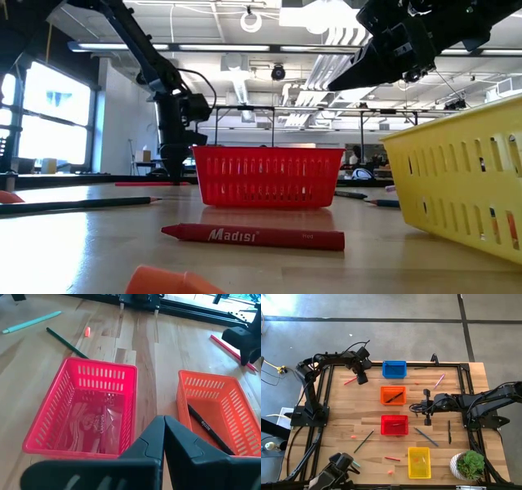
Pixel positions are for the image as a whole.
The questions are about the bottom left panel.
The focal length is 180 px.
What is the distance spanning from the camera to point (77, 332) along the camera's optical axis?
0.427 metres

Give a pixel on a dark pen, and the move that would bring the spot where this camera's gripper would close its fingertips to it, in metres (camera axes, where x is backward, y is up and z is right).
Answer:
[210,429], offset (-0.172, -0.043, 0.110)

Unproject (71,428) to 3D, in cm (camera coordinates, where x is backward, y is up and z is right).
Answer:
(-26.5, -5.2, -8.4)

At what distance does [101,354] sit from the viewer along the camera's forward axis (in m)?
0.388

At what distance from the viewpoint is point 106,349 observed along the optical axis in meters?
0.402

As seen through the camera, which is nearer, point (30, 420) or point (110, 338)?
point (30, 420)

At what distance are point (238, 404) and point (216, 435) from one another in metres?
0.068

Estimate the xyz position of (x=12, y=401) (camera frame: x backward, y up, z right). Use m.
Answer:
(-0.286, -0.014, -0.179)

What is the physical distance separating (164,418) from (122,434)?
176 millimetres

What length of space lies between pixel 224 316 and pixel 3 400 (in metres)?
0.675

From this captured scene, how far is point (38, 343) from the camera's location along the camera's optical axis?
385 millimetres

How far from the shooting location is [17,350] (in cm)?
36.3

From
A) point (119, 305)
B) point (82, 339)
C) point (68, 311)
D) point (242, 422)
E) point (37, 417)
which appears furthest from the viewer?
point (119, 305)

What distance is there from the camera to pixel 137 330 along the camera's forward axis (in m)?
0.473

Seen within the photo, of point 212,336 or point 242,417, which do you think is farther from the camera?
point 212,336

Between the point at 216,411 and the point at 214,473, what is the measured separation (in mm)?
310

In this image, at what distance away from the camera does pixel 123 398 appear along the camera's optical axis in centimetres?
31.0

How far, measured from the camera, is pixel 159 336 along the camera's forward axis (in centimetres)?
46.8
